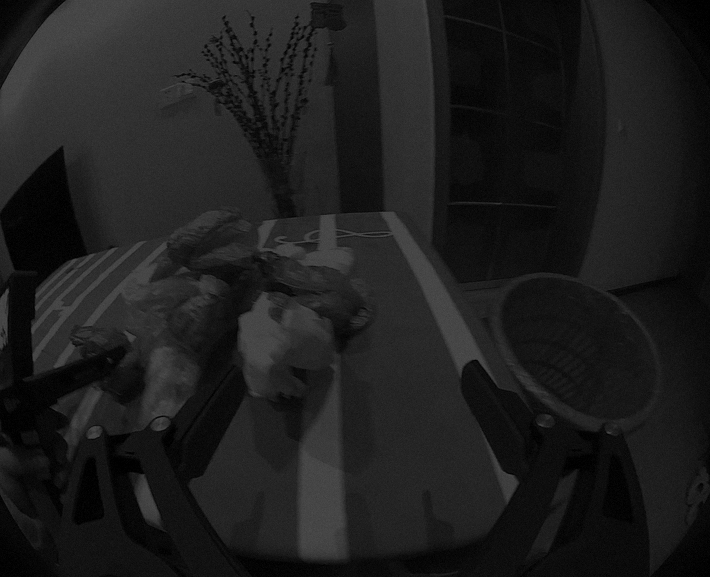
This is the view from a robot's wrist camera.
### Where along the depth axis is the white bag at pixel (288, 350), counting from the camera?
The camera is separated from the white bag at pixel (288, 350) by 14.6 cm.

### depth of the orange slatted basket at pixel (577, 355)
Relative to the camera, the orange slatted basket at pixel (577, 355) sits at a depth of 35.5 cm.

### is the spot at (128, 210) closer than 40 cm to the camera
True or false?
false

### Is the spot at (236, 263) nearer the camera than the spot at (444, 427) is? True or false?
false

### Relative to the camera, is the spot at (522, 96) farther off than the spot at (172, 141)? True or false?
true

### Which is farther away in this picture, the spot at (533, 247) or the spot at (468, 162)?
Of the spot at (533, 247) and the spot at (468, 162), the more remote from the camera is the spot at (533, 247).

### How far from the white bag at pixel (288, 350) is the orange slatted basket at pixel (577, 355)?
As the crow flies, the orange slatted basket at pixel (577, 355) to the white bag at pixel (288, 350) is 48.4 cm.

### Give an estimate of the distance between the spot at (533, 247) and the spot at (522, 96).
The real-world distance between the spot at (533, 247) and the spot at (522, 96) is approximately 92.9 cm.

